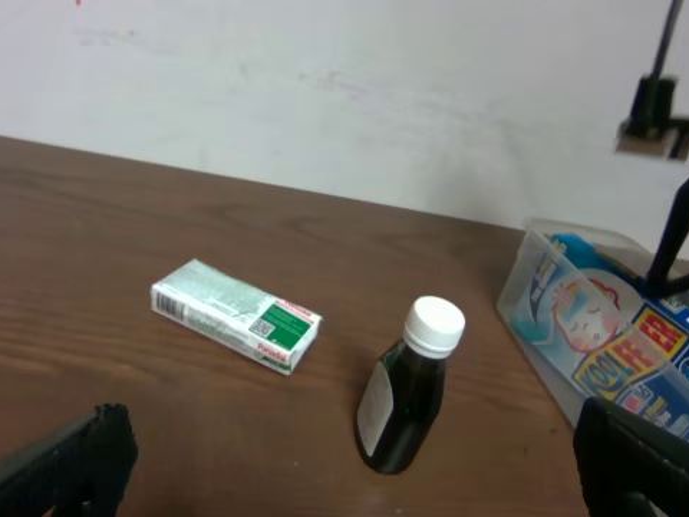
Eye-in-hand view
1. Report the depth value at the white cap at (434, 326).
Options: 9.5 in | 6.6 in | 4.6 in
9.5 in
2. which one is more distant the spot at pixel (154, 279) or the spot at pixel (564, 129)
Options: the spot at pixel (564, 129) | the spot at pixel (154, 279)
the spot at pixel (564, 129)
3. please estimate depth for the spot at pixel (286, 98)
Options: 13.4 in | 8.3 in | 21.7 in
21.7 in
